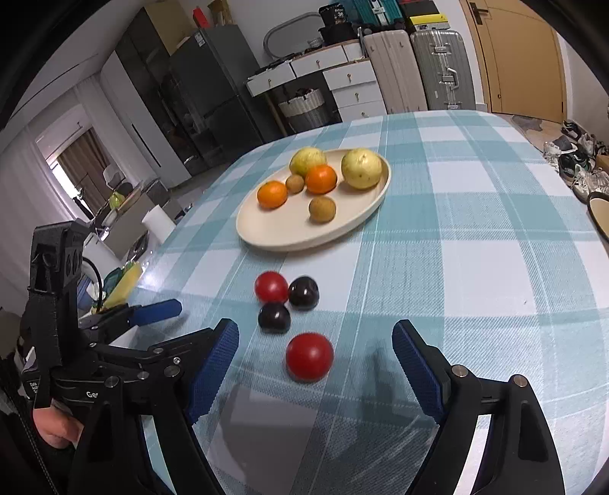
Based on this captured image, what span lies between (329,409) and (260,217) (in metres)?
0.249

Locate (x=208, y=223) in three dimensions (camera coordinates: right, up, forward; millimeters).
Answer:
(-192, 73, 384)

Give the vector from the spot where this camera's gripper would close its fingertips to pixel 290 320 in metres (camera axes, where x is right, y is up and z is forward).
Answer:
(-0.021, -0.008, 0.049)

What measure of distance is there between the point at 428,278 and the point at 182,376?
0.169 metres

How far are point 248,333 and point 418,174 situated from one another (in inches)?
10.24

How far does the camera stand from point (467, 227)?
0.587 ft

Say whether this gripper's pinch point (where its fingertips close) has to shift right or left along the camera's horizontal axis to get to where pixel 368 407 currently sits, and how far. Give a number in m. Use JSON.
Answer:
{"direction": "right", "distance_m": 0.031}

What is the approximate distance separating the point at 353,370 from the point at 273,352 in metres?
0.066

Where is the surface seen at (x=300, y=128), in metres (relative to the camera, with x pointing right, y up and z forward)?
(-0.120, 1.080, 1.636)

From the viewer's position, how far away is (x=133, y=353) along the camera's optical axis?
101 millimetres

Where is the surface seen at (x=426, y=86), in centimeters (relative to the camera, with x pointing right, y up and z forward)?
(71.7, 114.4, 105.2)

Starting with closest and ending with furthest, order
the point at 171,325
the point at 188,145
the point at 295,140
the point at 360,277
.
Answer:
the point at 360,277, the point at 171,325, the point at 295,140, the point at 188,145

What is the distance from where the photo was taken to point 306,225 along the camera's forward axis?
0.258 m

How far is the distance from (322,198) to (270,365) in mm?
164

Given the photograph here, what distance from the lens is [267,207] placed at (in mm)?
303

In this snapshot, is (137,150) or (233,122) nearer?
(233,122)

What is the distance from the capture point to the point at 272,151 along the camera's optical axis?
1.723 feet

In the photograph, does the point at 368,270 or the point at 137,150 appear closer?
the point at 368,270

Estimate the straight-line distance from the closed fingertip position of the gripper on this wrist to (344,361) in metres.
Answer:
0.041

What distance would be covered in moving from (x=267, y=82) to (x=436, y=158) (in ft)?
5.626

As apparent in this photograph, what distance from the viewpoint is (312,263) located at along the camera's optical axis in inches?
8.73

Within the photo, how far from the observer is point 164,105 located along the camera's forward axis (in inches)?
68.09

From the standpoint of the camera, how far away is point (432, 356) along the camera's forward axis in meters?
0.080

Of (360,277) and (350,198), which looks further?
(350,198)

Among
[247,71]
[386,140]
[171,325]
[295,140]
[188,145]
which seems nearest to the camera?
[171,325]

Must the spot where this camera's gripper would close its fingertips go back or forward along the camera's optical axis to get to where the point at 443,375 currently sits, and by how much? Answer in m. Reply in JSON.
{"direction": "back", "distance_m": 0.060}

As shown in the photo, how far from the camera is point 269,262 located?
24.6cm
